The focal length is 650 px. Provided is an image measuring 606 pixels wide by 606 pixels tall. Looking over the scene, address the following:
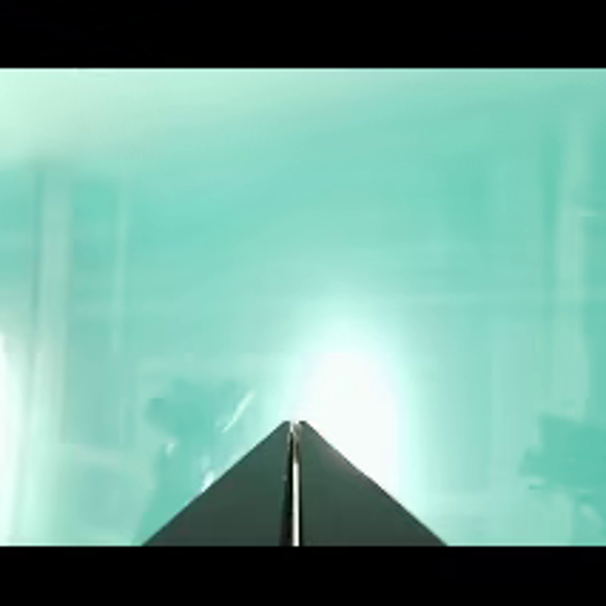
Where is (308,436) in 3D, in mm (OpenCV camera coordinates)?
(1, 32, 153)

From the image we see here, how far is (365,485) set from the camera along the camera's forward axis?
0.124 metres

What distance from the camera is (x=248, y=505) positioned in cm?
11.5

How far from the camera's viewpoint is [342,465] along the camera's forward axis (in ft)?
0.440

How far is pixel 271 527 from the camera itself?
4.75 inches

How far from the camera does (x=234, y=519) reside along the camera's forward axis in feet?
0.358

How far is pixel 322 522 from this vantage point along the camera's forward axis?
112 mm

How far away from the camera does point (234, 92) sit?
385mm

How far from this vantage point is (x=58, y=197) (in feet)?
1.280

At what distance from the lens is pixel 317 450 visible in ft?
0.470
